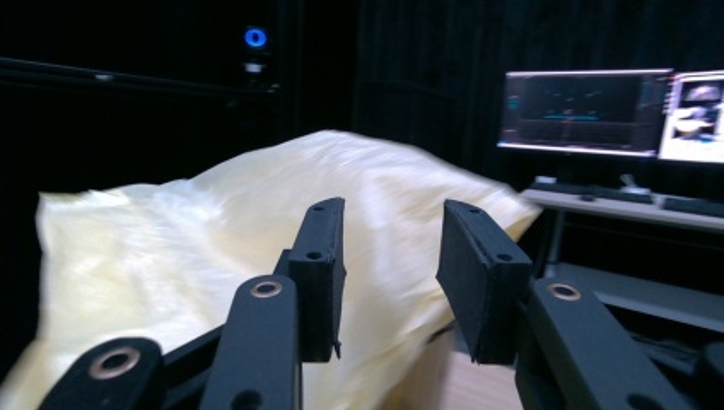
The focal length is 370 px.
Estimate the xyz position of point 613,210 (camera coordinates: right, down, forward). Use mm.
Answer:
(879, 21, 1283)

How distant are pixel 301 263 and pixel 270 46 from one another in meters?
1.536

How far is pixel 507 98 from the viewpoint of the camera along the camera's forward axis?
1.724 meters

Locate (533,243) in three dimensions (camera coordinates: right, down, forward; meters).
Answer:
(0.906, 0.203, 1.945)

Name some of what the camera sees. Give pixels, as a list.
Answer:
- bag (256, 248)

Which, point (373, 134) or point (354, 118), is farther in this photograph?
point (373, 134)

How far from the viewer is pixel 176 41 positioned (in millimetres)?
1174

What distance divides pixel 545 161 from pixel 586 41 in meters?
0.575

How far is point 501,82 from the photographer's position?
1951 millimetres

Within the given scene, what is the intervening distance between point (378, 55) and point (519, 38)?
0.827 m

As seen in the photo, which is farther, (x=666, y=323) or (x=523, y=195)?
(x=666, y=323)

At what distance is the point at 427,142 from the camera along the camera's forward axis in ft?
5.830

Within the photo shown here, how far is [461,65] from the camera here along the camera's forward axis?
6.726 feet

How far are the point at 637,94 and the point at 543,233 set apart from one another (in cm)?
73.9

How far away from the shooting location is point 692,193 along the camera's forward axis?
59.03 inches

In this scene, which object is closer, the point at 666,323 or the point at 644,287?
the point at 644,287

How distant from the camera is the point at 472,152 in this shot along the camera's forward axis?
2.085 m

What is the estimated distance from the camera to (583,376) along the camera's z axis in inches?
1.97
